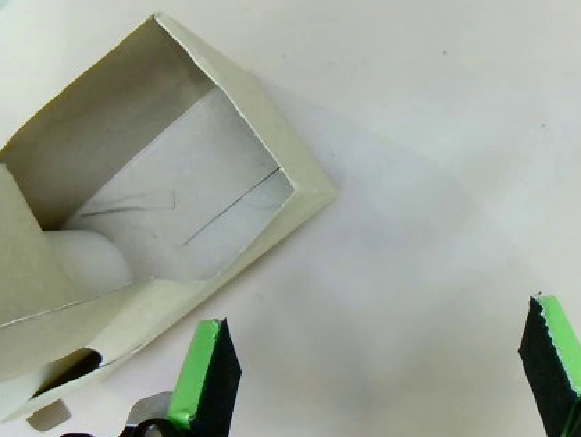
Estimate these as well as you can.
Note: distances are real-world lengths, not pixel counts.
Q1. I'd like to know the distance between the spot at pixel (x=389, y=132) and the spot at pixel (x=558, y=344).
A1. The Euclidean distance from the spot at pixel (x=389, y=132) to the spot at pixel (x=558, y=344) measures 15.0 centimeters.

Q2. Give me the depth of the spot at pixel (x=558, y=344).
A2. The image puts the spot at pixel (x=558, y=344) at a depth of 10.2 centimeters.

Q3. What's the z-distance of the spot at pixel (x=370, y=242) from the camera?
A3. The spot at pixel (x=370, y=242) is at a depth of 23.6 centimeters.

Q4. How far is the spot at pixel (x=364, y=10) away from the spot at pixel (x=335, y=390)?
A4. The real-world distance between the spot at pixel (x=364, y=10) and the spot at pixel (x=335, y=390) is approximately 19.1 centimeters.

Q5. Which would the camera see as farther away: the spot at pixel (x=448, y=45) or the spot at pixel (x=78, y=63)?
A5. Between the spot at pixel (x=78, y=63) and the spot at pixel (x=448, y=45), the one that lies farther from the camera is the spot at pixel (x=78, y=63).

Q6. distance from the spot at pixel (x=78, y=63) to the spot at pixel (x=448, y=45)?
A6. The real-world distance between the spot at pixel (x=78, y=63) and the spot at pixel (x=448, y=45) is approximately 21.6 centimeters.

